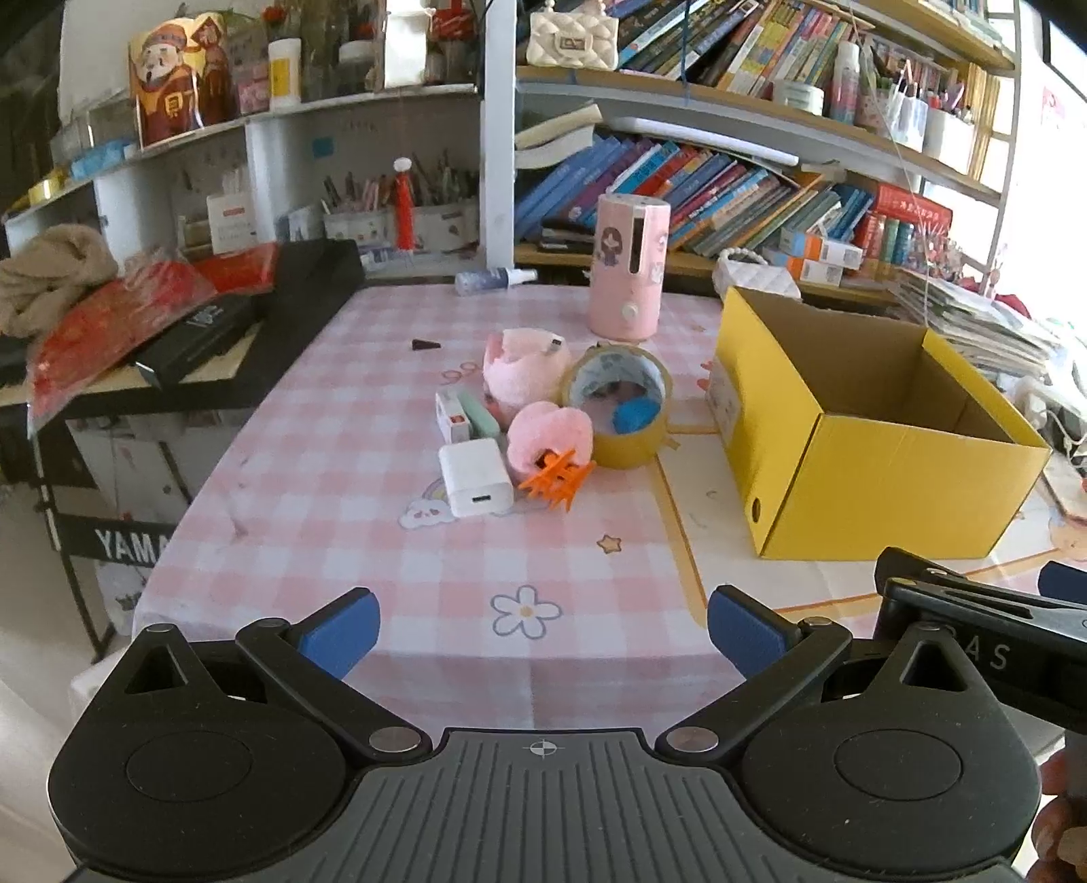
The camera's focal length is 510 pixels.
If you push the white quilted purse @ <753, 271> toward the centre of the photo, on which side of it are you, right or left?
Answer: Right.
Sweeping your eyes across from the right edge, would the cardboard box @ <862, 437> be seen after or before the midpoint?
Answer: Before.
